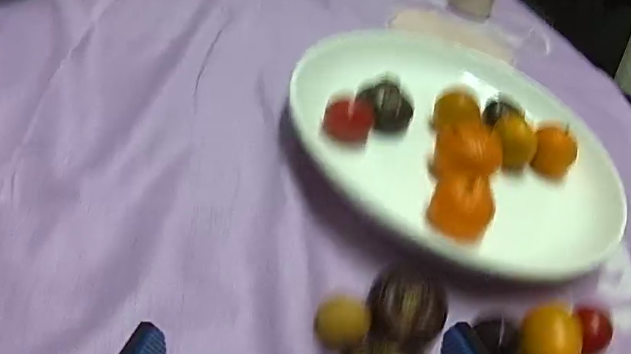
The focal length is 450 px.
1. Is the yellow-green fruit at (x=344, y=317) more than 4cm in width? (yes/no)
No.
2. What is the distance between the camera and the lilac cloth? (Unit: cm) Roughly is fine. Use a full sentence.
The lilac cloth is at a depth of 24cm.
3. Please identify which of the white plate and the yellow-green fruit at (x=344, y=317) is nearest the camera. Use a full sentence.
Between the white plate and the yellow-green fruit at (x=344, y=317), the one closer to the camera is the yellow-green fruit.
